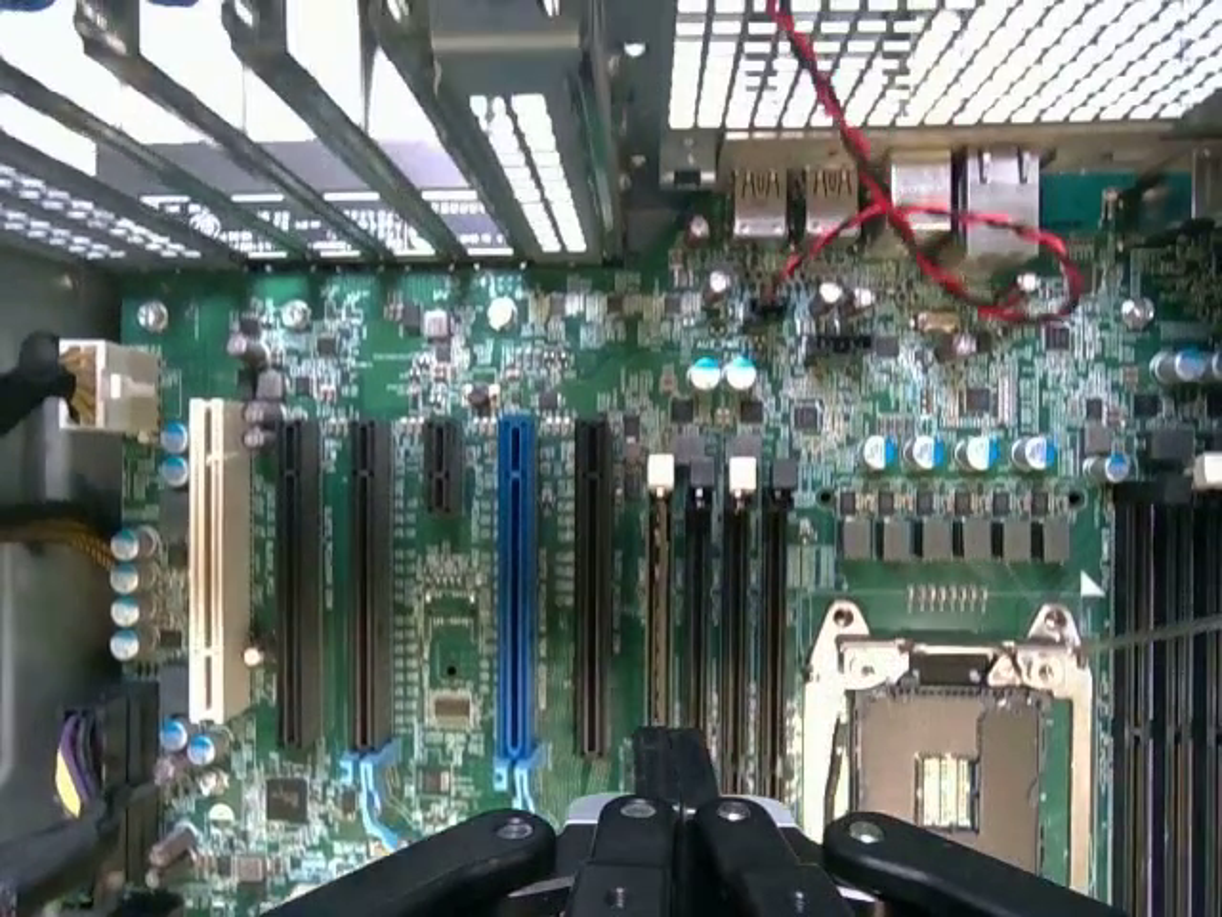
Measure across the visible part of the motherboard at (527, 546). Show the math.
Physical size ≈ 26.8 cm
Endpoints: (129, 554), (1110, 535)
Apparent size = sqrt((1110 - 129)^2 + (554 - 535)^2) = 981 px
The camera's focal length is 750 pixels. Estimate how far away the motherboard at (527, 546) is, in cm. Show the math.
Depth = focal length * physical size / apparent size = 750 * 26.8 / 981 = 20.5 cm
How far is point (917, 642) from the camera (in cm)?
20.3
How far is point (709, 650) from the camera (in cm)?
20.5
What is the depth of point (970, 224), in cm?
17.3
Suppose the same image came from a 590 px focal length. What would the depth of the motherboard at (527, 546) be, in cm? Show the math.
Depth = focal length * physical size / apparent size = 590 * 26.8 / 981 = 16.1 cm
